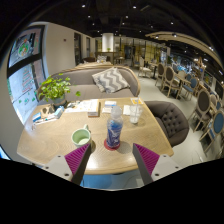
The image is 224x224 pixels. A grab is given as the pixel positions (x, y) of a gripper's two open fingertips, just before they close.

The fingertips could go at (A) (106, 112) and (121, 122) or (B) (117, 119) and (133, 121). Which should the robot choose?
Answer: A

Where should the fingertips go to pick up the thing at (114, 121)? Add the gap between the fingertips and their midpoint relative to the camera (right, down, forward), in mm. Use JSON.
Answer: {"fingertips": [[107, 116], [124, 117]], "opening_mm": 59, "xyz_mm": [13, 19, 310]}

